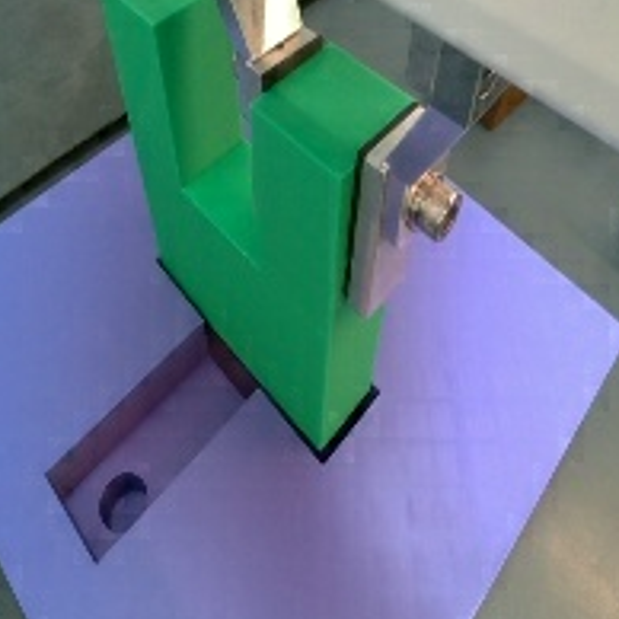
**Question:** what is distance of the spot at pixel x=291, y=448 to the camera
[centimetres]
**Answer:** It's roughly 18.7 centimetres from the lens.

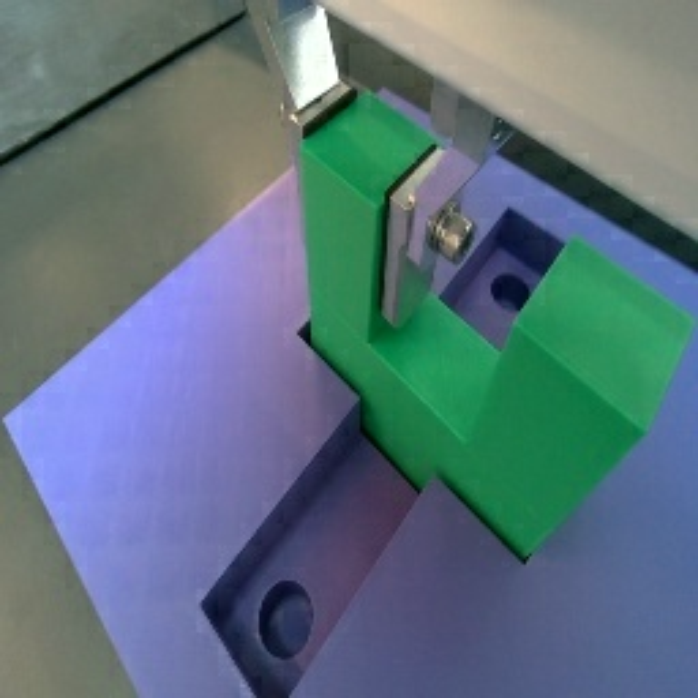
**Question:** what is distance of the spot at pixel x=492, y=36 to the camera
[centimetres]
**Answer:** It's roughly 6.9 centimetres from the lens.

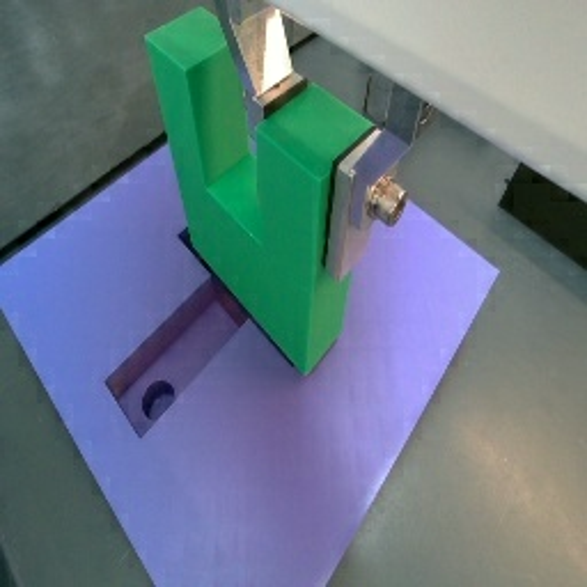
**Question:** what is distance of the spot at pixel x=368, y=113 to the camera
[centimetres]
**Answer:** It's roughly 39.0 centimetres from the lens.

